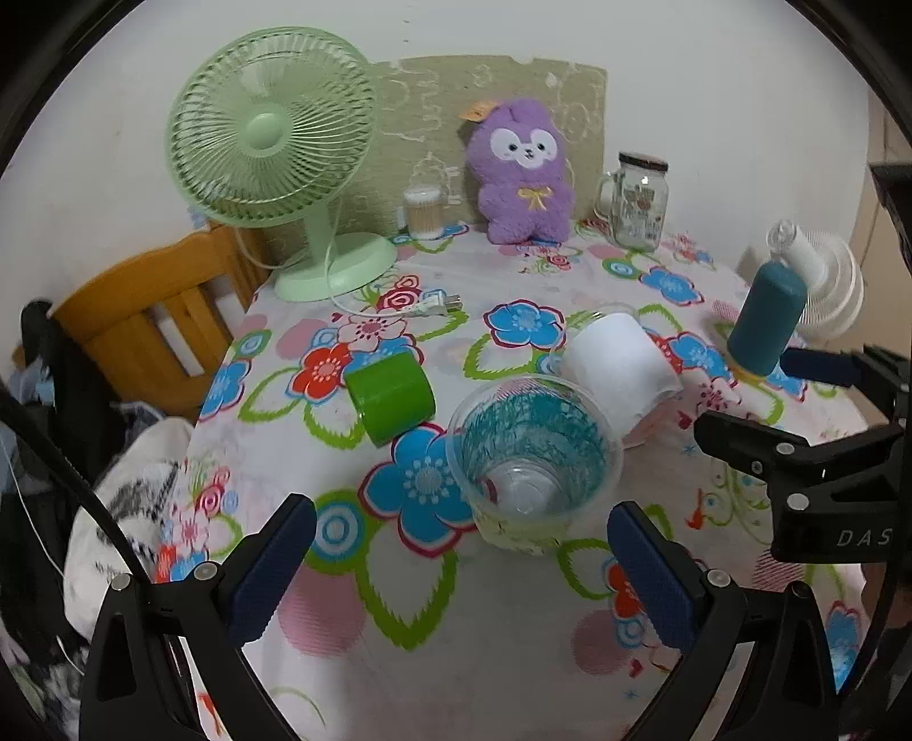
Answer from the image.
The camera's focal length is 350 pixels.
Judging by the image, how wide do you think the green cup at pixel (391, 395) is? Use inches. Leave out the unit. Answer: 1.9
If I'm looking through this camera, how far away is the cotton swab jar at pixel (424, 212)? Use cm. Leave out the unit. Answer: 44.3
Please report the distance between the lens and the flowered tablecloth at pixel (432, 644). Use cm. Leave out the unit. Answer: 14.8
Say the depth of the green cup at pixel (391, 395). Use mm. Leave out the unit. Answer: 211
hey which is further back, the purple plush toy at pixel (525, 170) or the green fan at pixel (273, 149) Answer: purple plush toy
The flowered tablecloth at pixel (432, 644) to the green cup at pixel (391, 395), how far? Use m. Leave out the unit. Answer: 0.145
